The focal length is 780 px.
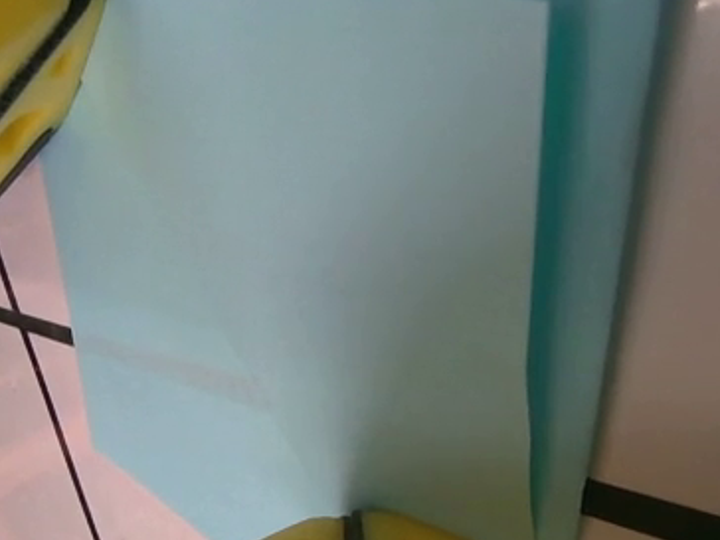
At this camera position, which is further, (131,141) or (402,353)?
(131,141)

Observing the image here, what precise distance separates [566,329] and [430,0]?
0.093ft

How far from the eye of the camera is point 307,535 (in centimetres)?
8.3

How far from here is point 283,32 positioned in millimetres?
74

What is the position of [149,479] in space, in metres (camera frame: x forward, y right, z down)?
(0.135, -0.037, 0.037)

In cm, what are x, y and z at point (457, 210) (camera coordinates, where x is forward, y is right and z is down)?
(6.7, 0.8, -0.5)

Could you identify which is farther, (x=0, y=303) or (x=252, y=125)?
(x=0, y=303)

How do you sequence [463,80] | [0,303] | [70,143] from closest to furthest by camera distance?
1. [463,80]
2. [70,143]
3. [0,303]

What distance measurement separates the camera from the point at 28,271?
0.467 feet

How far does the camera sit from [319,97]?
7.3cm

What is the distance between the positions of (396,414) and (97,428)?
0.271ft

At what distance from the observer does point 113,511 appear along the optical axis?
157mm

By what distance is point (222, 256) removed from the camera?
0.306ft

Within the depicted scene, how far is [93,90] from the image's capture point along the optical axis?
100 mm

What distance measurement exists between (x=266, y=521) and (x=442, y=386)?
0.05m

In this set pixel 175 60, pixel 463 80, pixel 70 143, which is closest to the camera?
pixel 463 80

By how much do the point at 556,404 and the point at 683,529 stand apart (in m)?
0.01

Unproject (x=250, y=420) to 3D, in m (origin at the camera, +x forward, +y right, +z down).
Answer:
(0.103, -0.015, 0.020)

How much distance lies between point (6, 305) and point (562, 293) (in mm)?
130

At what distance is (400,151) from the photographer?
6.8 cm

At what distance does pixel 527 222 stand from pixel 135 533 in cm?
11.9

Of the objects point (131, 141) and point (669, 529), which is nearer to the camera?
point (669, 529)

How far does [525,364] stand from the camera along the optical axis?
68 mm
